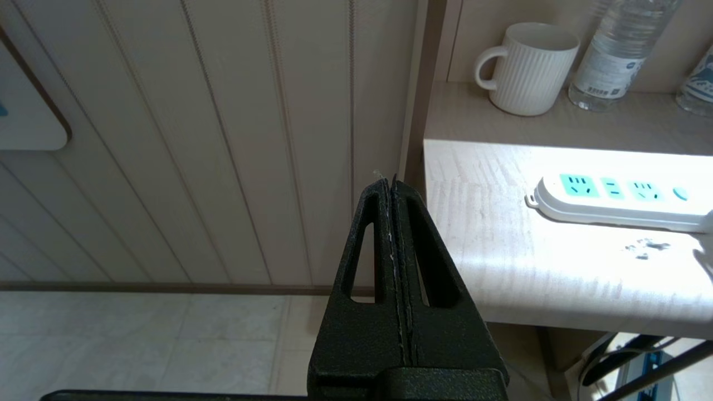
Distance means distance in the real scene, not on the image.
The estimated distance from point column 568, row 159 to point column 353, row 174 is 16 in.
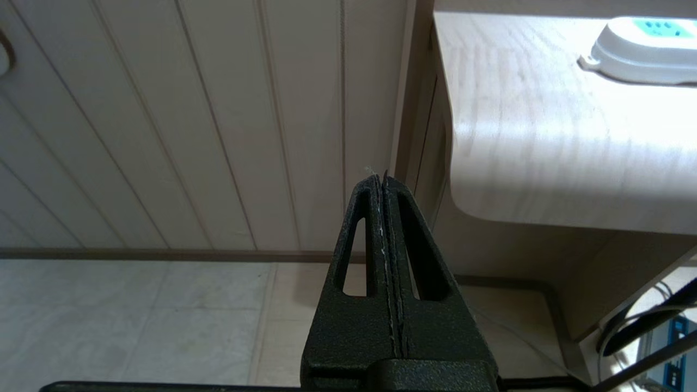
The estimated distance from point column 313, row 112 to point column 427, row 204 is 12 in.
